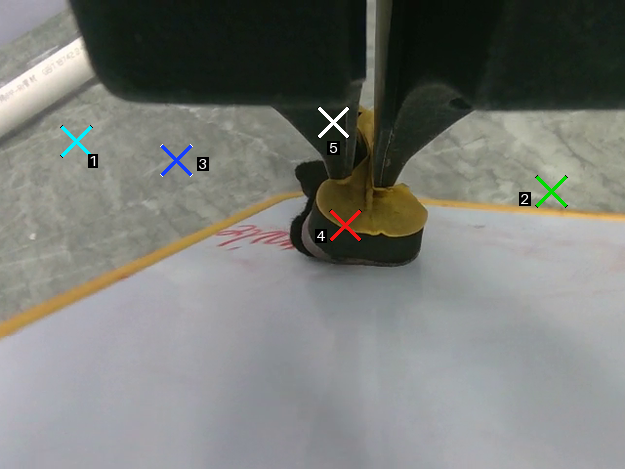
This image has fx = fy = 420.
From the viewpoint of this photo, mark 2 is 17.7 centimeters away.
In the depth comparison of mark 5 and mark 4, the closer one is mark 5.
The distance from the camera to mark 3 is 26.6 centimeters.
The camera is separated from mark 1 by 31.1 centimeters.
